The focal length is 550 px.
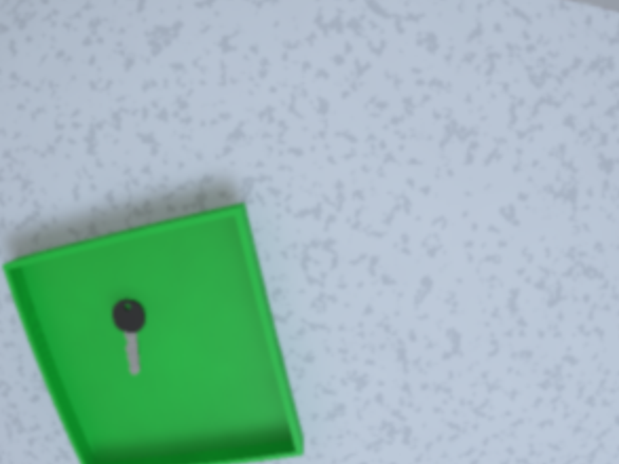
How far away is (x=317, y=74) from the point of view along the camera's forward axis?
0.262m

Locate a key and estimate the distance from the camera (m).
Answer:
(129, 327), 0.288 m

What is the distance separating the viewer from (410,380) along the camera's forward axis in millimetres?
296

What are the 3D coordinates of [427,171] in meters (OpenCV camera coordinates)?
(0.059, -0.031, 0.271)

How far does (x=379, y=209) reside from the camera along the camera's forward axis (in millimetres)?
276

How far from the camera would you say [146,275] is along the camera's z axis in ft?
0.933

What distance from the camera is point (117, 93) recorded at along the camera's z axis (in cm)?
26.7

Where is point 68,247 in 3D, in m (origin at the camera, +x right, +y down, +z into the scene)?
(-0.126, 0.007, 0.268)

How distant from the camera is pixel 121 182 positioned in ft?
0.908

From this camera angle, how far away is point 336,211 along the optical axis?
0.908 ft

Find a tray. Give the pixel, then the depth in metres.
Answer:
(182, 344), 0.292 metres

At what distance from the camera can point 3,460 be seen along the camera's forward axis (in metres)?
0.322
